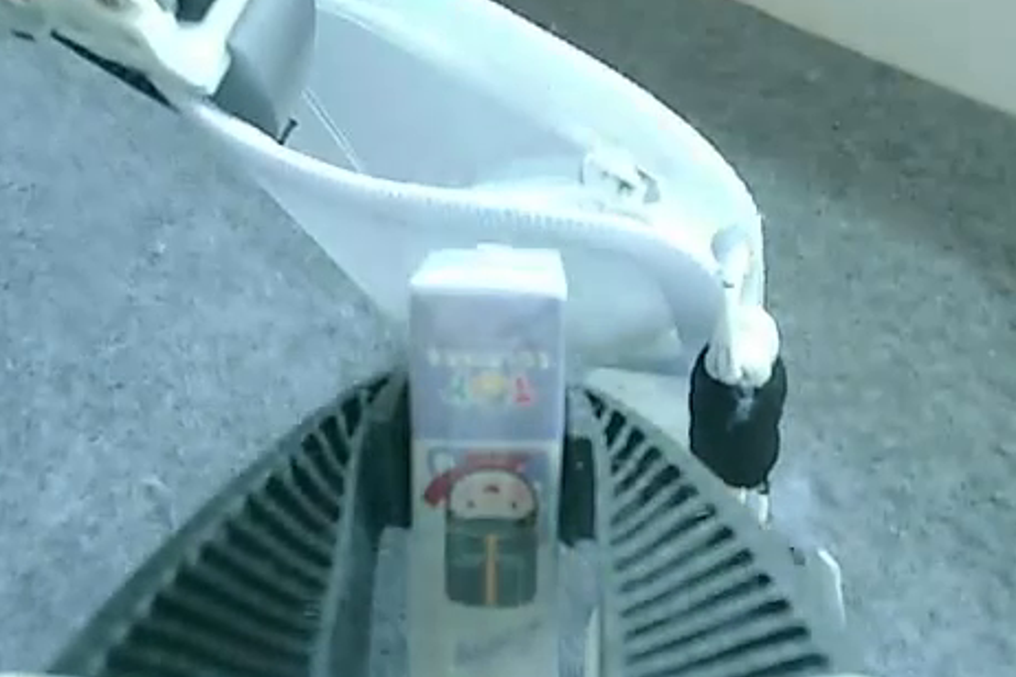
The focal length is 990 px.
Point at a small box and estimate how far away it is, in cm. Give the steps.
Location: (484, 642)
Edge pixels: (414, 493), (557, 493)
Size in pixels = 557 - 414 = 143 px
Actual size ≈ 1.7 cm
Depth = focal length · actual size / size in pixels = 990 · 1.7 / 143 = 11.8 cm
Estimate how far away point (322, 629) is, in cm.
8.6
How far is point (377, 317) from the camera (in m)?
0.383
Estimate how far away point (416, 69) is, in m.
0.194
